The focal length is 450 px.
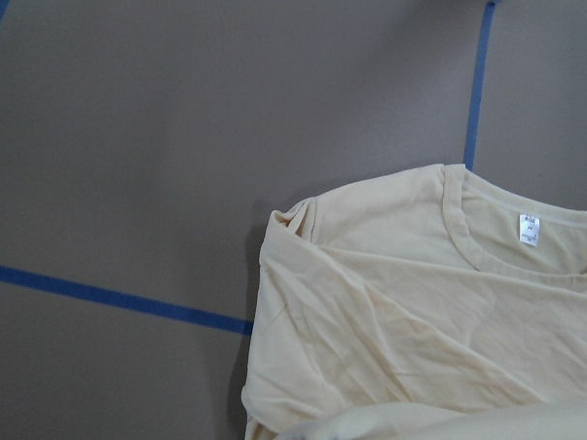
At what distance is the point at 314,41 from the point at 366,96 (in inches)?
2.61

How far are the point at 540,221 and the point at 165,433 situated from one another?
36.3 cm

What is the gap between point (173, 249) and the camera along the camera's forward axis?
0.328m

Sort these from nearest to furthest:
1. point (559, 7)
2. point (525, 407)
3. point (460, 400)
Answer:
1. point (525, 407)
2. point (460, 400)
3. point (559, 7)

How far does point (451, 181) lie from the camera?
1.323ft

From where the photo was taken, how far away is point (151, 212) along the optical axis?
331 millimetres

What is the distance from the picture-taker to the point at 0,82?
1.062 ft

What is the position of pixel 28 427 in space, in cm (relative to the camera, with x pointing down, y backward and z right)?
(13.1, -28.0, -16.7)

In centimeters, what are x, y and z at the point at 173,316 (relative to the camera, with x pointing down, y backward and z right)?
(6.9, -31.8, -8.5)

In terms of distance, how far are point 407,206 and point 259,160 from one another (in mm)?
131

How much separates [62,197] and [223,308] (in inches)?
5.44

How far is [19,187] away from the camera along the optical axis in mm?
312

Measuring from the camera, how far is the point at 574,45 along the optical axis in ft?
1.569

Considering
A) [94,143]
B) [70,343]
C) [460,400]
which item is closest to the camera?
[70,343]

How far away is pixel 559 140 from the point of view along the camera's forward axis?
0.445 metres

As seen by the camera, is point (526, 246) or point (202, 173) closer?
point (202, 173)

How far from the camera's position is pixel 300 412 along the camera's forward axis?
305mm

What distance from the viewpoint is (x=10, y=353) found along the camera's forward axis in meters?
0.287

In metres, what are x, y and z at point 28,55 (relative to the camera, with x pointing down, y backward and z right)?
(-0.122, -0.333, -0.196)

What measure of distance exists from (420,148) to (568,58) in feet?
0.698

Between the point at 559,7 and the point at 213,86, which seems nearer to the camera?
the point at 213,86

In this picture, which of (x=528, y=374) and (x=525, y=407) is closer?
(x=525, y=407)

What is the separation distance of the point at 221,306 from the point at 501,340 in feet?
0.770
